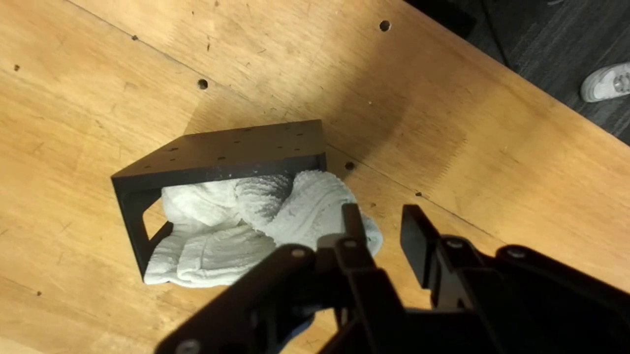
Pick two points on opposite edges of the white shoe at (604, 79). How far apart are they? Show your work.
Real span ≈ 10.0 cm
Opposite edges: (602, 68), (609, 98)
Span in pixels = √((609 - 602)² + (98 - 68)²) = 31 px
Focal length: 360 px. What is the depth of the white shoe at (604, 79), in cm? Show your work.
Distance from the camera = focal length · real span / span in pixels = 360 · 10.0 / 31 = 116.1 cm
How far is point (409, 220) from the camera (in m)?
0.157
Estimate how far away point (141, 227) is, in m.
0.245
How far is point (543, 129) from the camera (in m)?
0.347
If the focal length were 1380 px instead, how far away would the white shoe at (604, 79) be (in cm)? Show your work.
Distance from the camera = focal length · real span / span in pixels = 1380 · 10.0 / 31 = 445.2 cm
